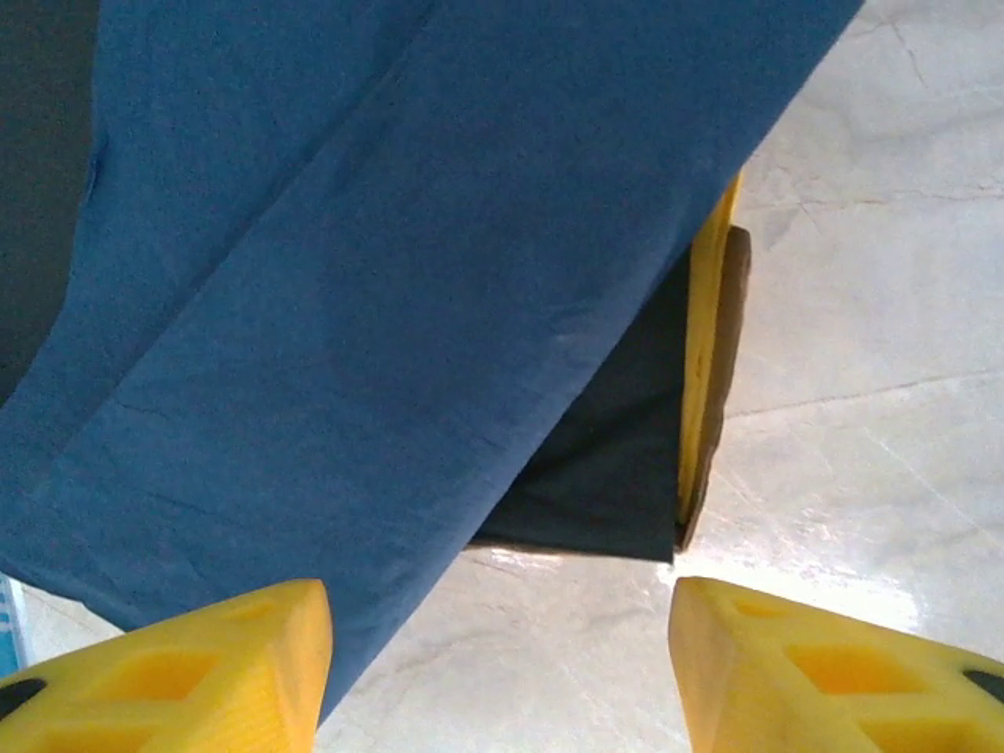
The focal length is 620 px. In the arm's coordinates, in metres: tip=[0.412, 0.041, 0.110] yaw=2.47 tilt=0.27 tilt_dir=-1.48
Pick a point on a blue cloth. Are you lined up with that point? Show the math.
Blue cloth: at (378, 226)
Spot straight below the gripper: (529, 506)
Gap right in the picture ≈ -0.032 m
Gap up in the picture ≈ 0.056 m
Picture right, in the arm's axes = (cos(yaw), sin(yaw)) = (cos(2.47), sin(2.47)) = (-0.783, 0.622)
Picture up, in the arm's axes = (-sin(yaw), cos(yaw)) = (-0.622, -0.783)
Move = gap right × picture right + gap up × picture up = -0.032 × (-0.783, 0.622) + 0.056 × (-0.622, -0.783) = (-0.010, -0.064) m
New position = tip + move = (0.412, 0.041) + (-0.010, -0.064) = (0.402, -0.023) m
Distance to move = √((-0.010)² + (-0.064)²) = 0.065 m
Lined up (within 0.02 m)? 0.065 ≥ 0.02, so no
